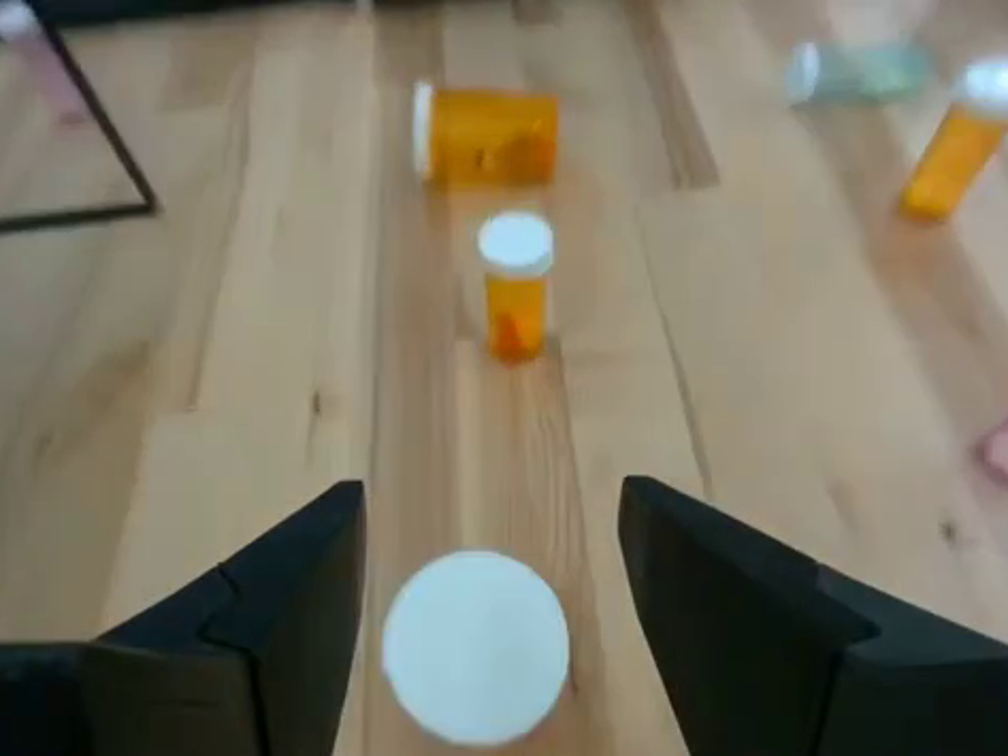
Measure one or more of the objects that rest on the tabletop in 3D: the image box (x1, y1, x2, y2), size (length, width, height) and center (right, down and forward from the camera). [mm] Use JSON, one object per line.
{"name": "orange pill bottle", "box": [477, 211, 554, 362], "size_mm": [26, 21, 62], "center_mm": [4, -31, 271]}

